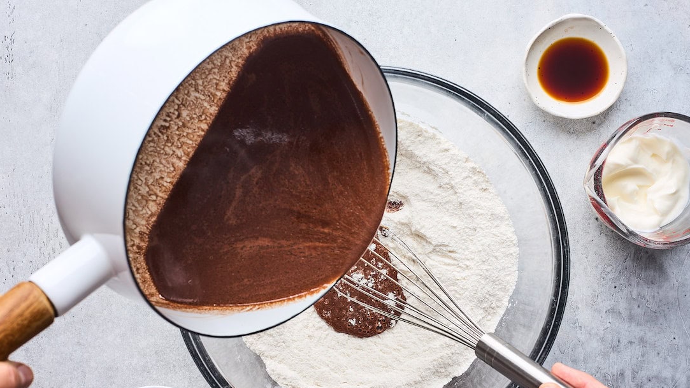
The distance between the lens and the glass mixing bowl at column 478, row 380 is 557 millimetres.
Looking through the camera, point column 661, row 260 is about 582 millimetres away.
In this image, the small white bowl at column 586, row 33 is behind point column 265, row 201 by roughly 155 millimetres.
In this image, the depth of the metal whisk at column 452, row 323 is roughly 516 millimetres.
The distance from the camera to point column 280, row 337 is 548 millimetres.
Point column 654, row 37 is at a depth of 588 millimetres.
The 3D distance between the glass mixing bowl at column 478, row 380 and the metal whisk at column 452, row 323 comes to 64 millimetres.
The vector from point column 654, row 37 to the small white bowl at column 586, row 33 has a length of 53 millimetres.
